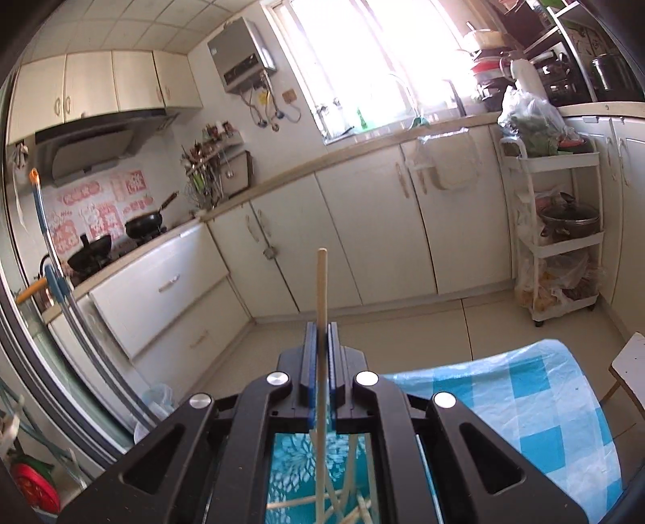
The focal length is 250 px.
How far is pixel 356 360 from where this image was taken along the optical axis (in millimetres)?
93

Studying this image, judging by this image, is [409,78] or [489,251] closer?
[489,251]

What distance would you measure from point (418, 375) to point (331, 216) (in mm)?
827

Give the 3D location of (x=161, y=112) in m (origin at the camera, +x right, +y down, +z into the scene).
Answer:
(-0.997, -0.977, 1.057)

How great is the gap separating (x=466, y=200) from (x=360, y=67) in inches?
42.35

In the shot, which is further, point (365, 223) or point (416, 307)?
point (416, 307)

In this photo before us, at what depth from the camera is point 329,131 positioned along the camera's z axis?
138.6cm

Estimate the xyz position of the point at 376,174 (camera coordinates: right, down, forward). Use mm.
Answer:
(210, -369, 892)

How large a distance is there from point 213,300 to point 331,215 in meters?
0.790

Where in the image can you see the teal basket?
(290, 476)

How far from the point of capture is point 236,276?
4.568 ft

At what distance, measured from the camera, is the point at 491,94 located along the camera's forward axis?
0.811 meters

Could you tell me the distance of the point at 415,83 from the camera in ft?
3.471

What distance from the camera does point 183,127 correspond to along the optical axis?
1.548 meters

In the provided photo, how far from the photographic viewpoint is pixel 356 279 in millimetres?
1149

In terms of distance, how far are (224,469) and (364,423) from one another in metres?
0.043

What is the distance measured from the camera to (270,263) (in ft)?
4.140

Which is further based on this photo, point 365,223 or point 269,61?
point 269,61
